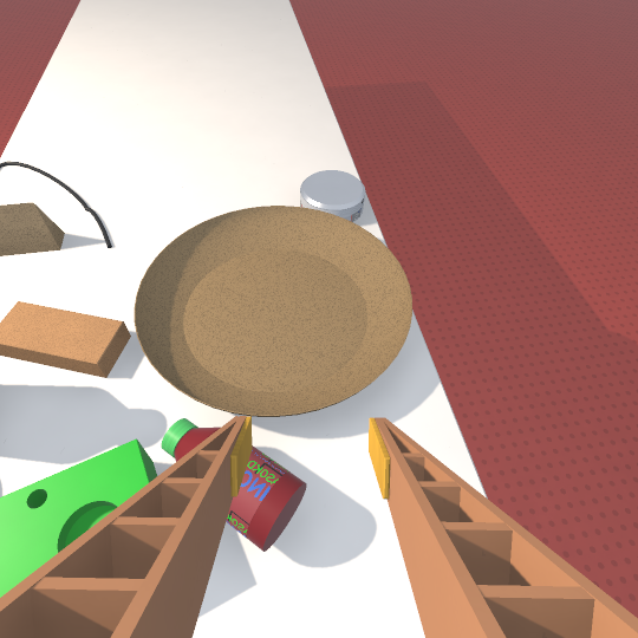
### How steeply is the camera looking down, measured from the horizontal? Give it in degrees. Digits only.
51

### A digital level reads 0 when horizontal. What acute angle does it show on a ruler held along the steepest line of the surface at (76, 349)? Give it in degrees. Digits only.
0

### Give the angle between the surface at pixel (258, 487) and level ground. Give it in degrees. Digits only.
1

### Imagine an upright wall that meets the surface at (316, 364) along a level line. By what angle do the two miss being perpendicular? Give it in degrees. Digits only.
0

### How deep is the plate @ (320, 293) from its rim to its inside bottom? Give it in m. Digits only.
0.03

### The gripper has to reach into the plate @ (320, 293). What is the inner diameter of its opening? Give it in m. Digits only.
0.28

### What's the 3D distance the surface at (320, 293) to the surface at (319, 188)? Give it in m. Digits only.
0.16

